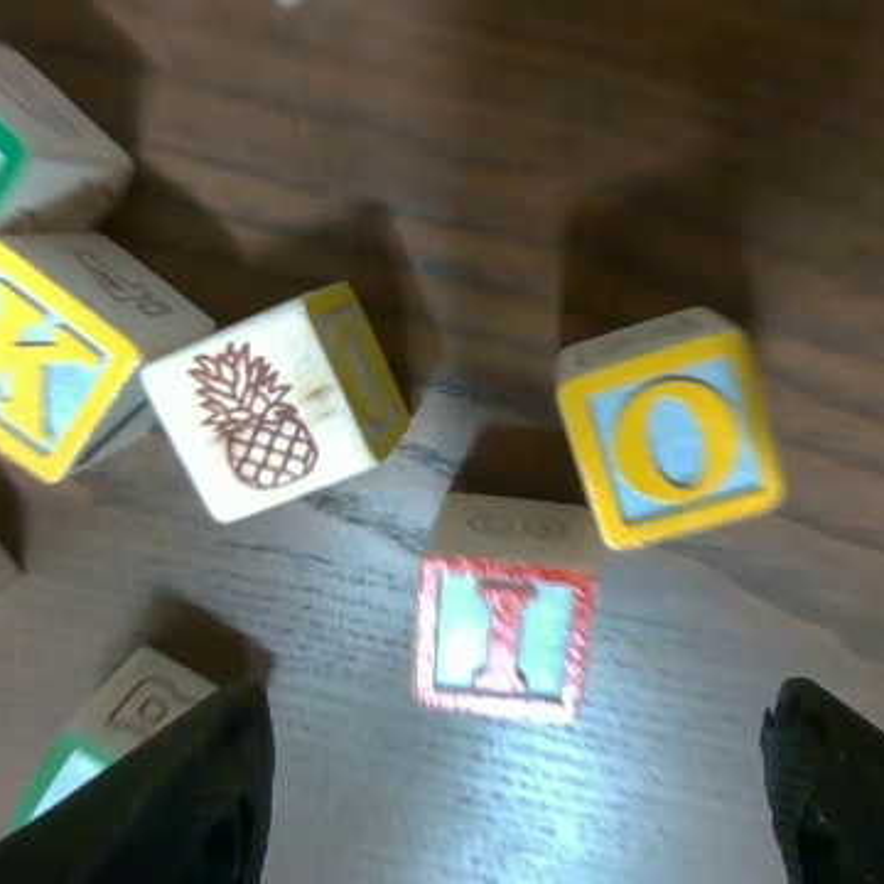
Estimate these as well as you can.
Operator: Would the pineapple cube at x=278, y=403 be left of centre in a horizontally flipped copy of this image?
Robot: No
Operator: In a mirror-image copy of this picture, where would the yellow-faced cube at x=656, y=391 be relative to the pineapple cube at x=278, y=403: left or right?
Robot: Left
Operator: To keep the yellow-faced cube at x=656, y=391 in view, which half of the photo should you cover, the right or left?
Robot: Left
